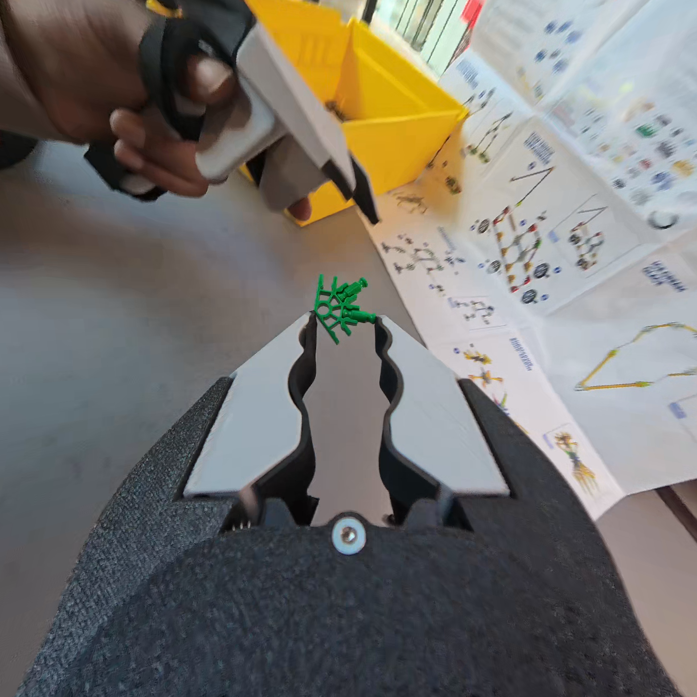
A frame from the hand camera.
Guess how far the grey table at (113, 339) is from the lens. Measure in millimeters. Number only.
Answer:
179
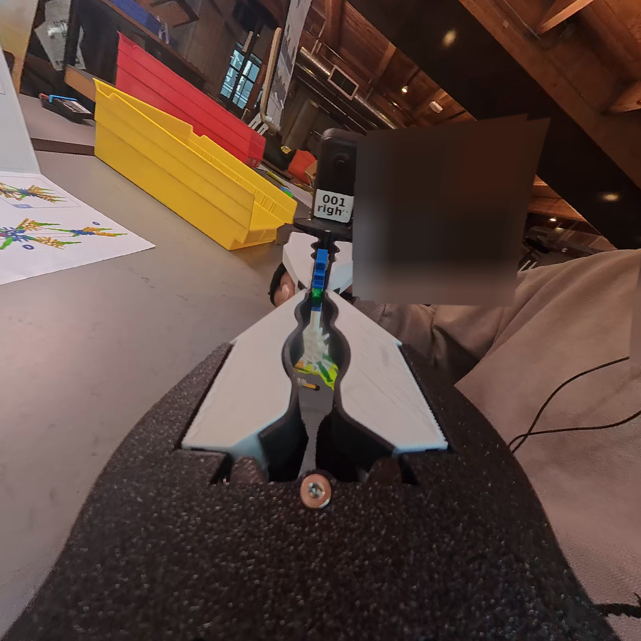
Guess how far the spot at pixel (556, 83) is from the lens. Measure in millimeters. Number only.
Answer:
2925
